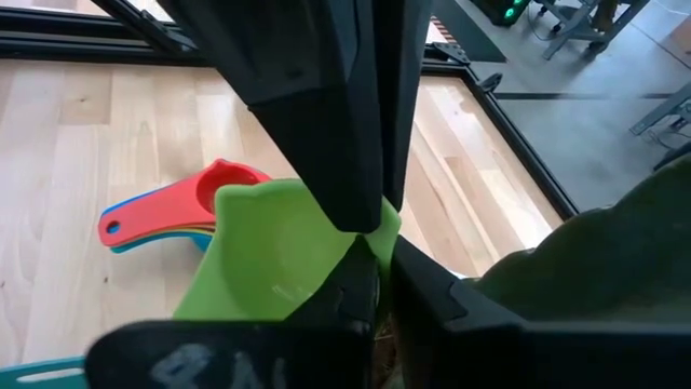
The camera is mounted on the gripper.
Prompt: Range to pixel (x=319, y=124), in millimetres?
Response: It's 76 mm away.

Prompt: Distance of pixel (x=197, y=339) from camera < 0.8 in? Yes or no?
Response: no

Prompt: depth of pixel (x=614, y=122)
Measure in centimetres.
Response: It's roughly 272.2 cm from the lens.

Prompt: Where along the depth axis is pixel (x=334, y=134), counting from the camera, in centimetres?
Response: Looks like 7.6 cm.

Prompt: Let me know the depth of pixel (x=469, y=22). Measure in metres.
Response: Close to 3.050 m.

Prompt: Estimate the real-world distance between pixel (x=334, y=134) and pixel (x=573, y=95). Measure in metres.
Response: Just about 3.391 m.

